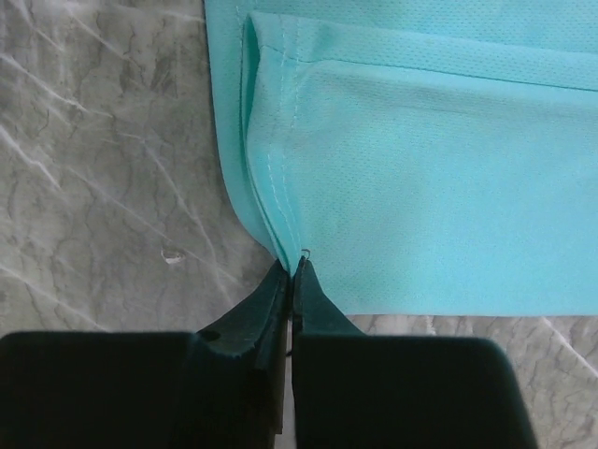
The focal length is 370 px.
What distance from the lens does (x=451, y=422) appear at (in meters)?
0.029

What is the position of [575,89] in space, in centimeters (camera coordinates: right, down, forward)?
(9.9, -4.9, 13.4)

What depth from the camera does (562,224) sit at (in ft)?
0.501

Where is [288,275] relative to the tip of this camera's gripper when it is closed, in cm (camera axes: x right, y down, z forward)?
(-0.1, -0.1, -2.4)

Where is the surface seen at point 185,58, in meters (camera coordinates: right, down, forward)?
(-0.041, -0.056, 0.125)

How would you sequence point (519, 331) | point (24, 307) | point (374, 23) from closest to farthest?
point (374, 23), point (24, 307), point (519, 331)

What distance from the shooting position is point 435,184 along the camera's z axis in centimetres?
14.3

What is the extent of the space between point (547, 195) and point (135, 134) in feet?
0.528

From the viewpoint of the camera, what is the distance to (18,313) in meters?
0.150

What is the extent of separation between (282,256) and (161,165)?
5.6 centimetres

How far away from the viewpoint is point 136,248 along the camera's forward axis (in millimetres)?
145

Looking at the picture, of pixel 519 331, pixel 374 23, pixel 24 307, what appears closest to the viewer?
pixel 374 23

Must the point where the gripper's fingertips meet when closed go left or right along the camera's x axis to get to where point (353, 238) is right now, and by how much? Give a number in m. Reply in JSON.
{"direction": "right", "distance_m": 0.024}

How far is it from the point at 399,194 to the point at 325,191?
29mm

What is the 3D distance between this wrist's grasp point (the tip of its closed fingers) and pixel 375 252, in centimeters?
3.4

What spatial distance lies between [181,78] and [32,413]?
119 millimetres

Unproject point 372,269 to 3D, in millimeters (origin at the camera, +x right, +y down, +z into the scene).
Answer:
(28, 20, 153)

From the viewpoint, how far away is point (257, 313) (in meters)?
0.089

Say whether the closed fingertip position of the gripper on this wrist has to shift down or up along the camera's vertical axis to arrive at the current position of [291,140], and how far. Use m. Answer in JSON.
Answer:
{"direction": "up", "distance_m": 0.048}

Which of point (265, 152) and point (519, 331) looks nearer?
point (265, 152)

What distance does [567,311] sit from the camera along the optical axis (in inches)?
6.63

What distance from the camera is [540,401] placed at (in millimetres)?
186

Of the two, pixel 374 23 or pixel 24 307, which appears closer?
pixel 374 23

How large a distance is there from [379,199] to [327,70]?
52 millimetres

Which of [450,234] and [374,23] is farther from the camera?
[450,234]

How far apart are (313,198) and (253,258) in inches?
1.37

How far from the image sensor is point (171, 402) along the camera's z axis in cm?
3.0
